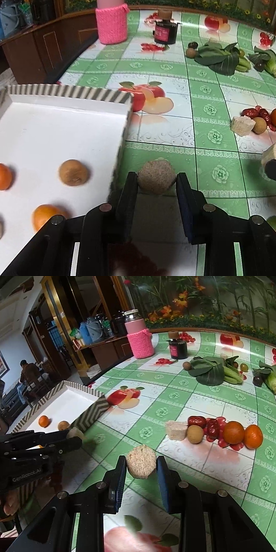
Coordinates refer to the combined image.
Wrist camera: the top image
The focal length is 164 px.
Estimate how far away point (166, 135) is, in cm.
19.9
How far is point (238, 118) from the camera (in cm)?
20.2
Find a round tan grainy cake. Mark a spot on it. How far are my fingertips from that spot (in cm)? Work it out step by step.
Where the fingertips would meet: pixel (156, 181), depth ≈ 13.1 cm
Round tan grainy cake: pixel (156, 179), depth ≈ 11.6 cm
Ahead = object depth - fingertip depth = 11.6 - 13.1 = -1.5 cm
Right of the fingertips ≈ 0.0 cm
Down from the fingertips ≈ -0.5 cm
Distance = √(ahead² + right² + down²) = √((-1.5)² + 0.0² + (-0.5)²) = 1.6 cm
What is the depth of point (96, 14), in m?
0.291
